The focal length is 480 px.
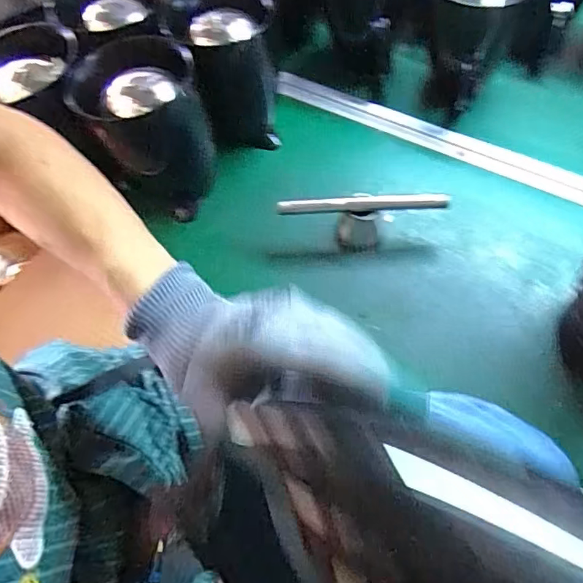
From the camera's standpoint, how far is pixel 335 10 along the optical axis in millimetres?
647

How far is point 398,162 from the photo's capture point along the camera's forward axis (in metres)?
0.638

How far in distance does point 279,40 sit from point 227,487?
717mm

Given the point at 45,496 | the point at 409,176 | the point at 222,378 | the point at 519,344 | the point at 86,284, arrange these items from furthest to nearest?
the point at 86,284 > the point at 409,176 > the point at 519,344 > the point at 45,496 > the point at 222,378

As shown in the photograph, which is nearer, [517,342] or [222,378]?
[222,378]

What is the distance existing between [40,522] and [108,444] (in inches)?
3.43

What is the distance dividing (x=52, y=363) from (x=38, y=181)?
0.185 m

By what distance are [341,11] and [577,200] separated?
0.429 meters

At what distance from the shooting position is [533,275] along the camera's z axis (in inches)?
21.56

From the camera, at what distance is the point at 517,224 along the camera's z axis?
58.1 centimetres

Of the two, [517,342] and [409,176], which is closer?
[517,342]

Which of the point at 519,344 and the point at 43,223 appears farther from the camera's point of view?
the point at 519,344

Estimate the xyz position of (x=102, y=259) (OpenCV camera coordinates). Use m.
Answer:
(-0.119, -0.025, 0.333)

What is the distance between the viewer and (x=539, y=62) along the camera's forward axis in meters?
0.646

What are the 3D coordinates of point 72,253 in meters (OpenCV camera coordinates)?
(-0.148, -0.031, 0.356)

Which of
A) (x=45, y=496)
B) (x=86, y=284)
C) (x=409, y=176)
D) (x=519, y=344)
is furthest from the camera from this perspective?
(x=86, y=284)

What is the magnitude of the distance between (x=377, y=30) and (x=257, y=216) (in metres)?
0.325

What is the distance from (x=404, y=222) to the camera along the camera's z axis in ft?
1.970

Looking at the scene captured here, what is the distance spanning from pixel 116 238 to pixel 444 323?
36.7 centimetres

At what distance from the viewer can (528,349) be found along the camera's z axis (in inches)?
20.68

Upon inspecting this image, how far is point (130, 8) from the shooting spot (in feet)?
1.901

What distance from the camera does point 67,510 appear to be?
1.146ft

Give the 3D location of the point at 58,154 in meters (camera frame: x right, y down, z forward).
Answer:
(-0.167, -0.104, 0.365)
